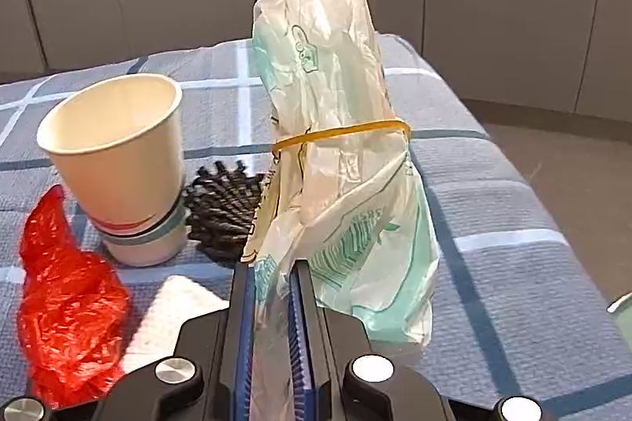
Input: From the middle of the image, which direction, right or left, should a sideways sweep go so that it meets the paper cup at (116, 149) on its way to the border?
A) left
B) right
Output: A
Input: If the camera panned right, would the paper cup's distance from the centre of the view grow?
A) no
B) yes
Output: B
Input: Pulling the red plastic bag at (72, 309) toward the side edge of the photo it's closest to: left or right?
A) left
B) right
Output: A
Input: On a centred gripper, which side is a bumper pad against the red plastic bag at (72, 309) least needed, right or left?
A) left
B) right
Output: B
